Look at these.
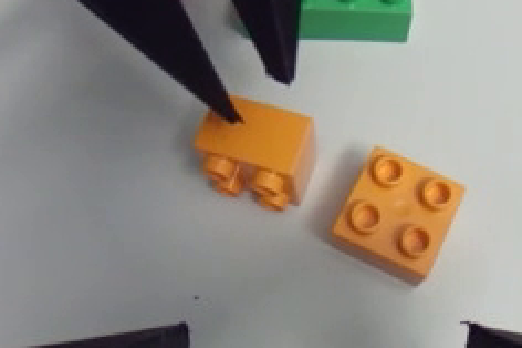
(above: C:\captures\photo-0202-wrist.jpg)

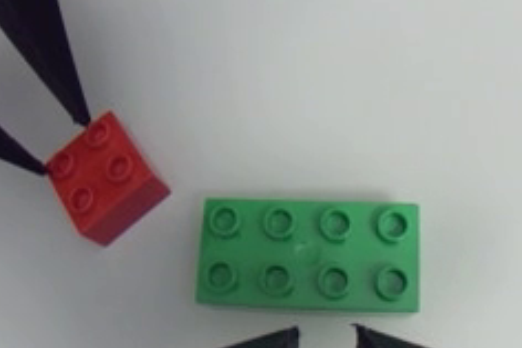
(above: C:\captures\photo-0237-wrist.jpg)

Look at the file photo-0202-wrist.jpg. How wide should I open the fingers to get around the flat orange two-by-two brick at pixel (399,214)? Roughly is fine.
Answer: Best guess: 3 centimetres.
